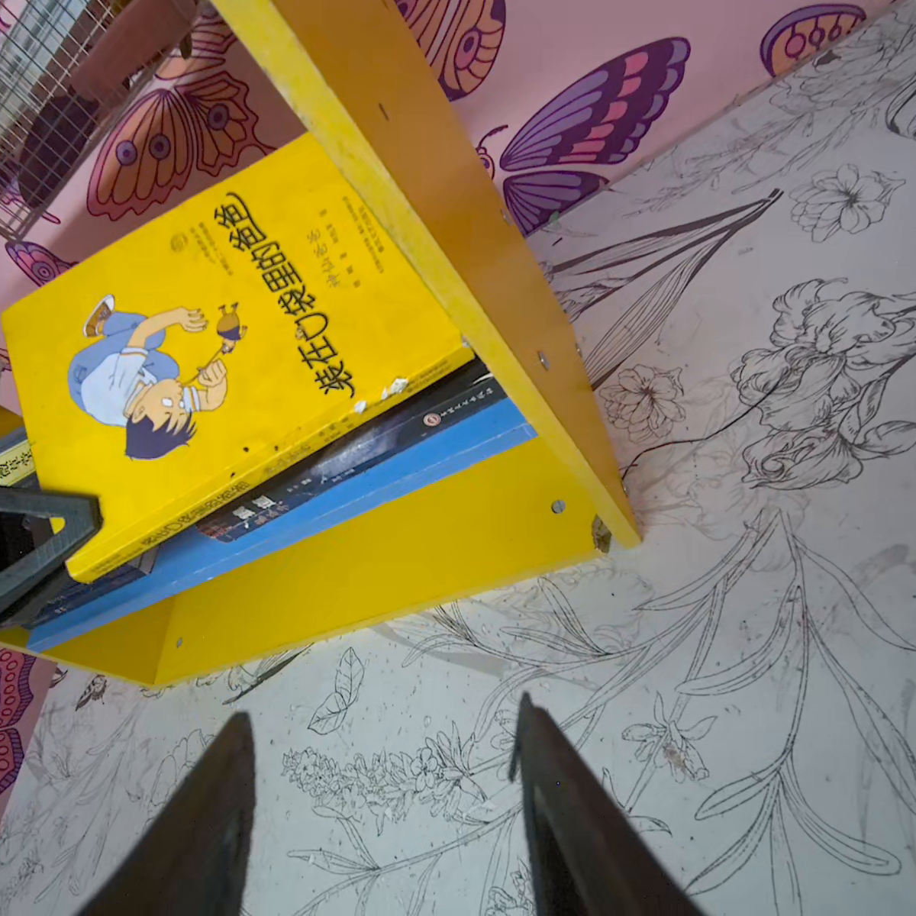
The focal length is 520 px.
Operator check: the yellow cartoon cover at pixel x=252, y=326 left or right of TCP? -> Left
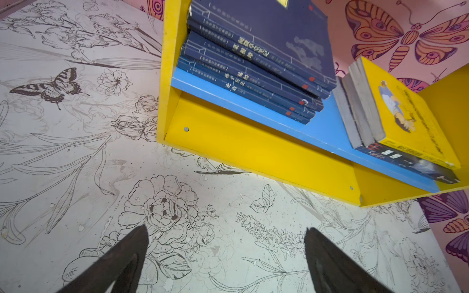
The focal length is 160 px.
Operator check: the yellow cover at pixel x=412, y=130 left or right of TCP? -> Right
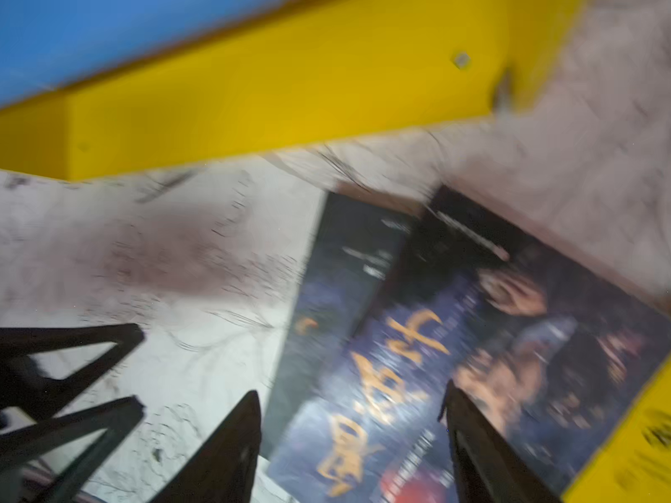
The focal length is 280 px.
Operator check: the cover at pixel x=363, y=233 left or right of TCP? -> Right
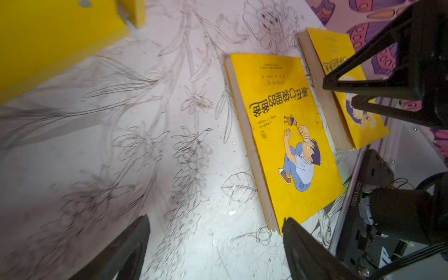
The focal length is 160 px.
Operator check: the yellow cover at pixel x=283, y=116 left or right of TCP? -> Right
